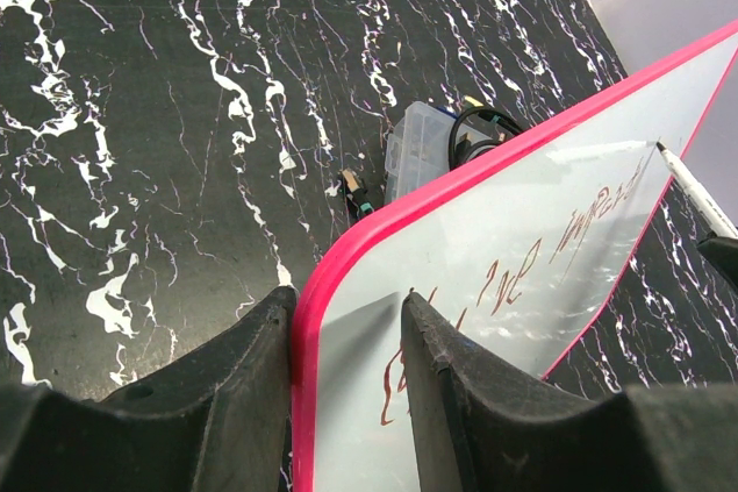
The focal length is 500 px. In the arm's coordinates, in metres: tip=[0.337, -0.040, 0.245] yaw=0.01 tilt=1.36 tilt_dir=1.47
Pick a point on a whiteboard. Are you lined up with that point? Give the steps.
Whiteboard: pixel (509, 239)
Spot straight below the gripper: (346, 297)
Offset right in the picture ≈ 0.076 m
Offset up in the picture ≈ 0.039 m
Picture right, in the arm's axes = (cos(yaw), sin(yaw)) = (cos(0.01), sin(0.01)) = (1.000, 0.010)
Picture up, in the arm's axes = (-sin(yaw), cos(yaw)) = (-0.010, 1.000)
Move = offset right × picture right + offset up × picture up = 0.076 × (1.000, 0.010) + 0.039 × (-0.010, 1.000) = (0.076, 0.040) m
Target = tip + move = (0.337, -0.040) + (0.076, 0.040) = (0.413, 0.000) m
Distance to move = √(0.076² + 0.040²) = 0.086 m
Lined up (within 0.02 m)? 0.086 ≥ 0.02, so no
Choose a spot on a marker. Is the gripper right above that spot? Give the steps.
Marker: pixel (721, 226)
Spot straight below the gripper: (346, 297)
Offset right in the picture ≈ 0.271 m
Offset up in the picture ≈ 0.095 m
Picture right, in the arm's axes = (cos(yaw), sin(yaw)) = (cos(0.01), sin(0.01)) = (1.000, 0.010)
Picture up, in the arm's axes = (-sin(yaw), cos(yaw)) = (-0.010, 1.000)
Move = offset right × picture right + offset up × picture up = 0.271 × (1.000, 0.010) + 0.095 × (-0.010, 1.000) = (0.270, 0.098) m
Target = tip + move = (0.337, -0.040) + (0.270, 0.098) = (0.607, 0.058) m
Distance to move = √(0.270² + 0.098²) = 0.287 m
Lined up (within 0.02 m)? 0.287 ≥ 0.02, so no
